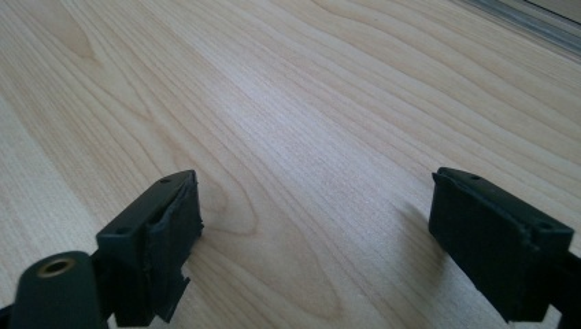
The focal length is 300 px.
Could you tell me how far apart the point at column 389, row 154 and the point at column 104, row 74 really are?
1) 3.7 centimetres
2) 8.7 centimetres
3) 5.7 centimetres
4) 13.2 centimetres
4) 13.2 centimetres
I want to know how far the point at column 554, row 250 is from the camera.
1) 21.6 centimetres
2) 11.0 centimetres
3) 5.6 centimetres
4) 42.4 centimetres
3) 5.6 centimetres
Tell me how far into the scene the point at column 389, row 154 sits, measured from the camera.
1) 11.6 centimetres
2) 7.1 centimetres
1) 11.6 centimetres
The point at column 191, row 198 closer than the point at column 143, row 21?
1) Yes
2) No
1) Yes
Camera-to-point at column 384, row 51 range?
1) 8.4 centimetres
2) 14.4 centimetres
2) 14.4 centimetres
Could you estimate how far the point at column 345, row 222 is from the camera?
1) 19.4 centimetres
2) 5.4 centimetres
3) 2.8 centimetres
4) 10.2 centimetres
4) 10.2 centimetres
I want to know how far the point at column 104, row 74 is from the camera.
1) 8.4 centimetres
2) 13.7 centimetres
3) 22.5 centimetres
2) 13.7 centimetres
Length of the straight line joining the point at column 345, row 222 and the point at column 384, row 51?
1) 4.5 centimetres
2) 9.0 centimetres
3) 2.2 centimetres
2) 9.0 centimetres
